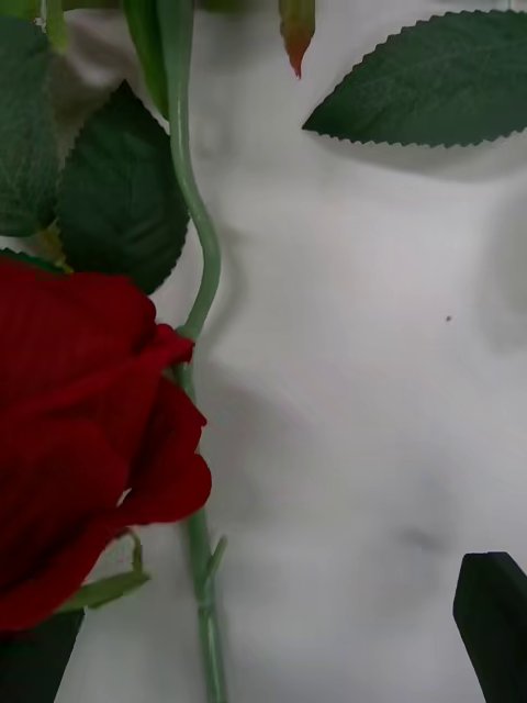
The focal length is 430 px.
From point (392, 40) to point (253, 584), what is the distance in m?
0.15

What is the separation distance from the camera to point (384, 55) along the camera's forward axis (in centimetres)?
10.3

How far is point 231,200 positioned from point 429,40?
0.195 feet

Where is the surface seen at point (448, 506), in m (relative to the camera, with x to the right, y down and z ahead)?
(0.050, 0.040, 0.112)

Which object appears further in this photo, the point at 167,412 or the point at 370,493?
the point at 370,493

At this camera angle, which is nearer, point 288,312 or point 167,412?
point 167,412

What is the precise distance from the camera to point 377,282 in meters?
0.11

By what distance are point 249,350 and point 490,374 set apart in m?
0.06

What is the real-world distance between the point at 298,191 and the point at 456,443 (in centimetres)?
7.7

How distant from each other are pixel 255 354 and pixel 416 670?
96mm

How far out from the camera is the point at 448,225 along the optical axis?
10.7cm

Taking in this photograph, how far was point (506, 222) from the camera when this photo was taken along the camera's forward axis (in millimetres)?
105

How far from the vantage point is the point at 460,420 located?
0.11 meters

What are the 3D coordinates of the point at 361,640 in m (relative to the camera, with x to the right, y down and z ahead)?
(0.029, 0.079, 0.118)

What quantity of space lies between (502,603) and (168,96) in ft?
0.43

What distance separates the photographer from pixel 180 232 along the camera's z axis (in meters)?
0.12

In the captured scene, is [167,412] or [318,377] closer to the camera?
[167,412]

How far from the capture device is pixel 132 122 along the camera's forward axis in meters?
0.11

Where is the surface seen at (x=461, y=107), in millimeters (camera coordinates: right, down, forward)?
(47, -57, 99)

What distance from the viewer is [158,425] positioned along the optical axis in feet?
0.29

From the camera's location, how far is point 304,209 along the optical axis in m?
0.11
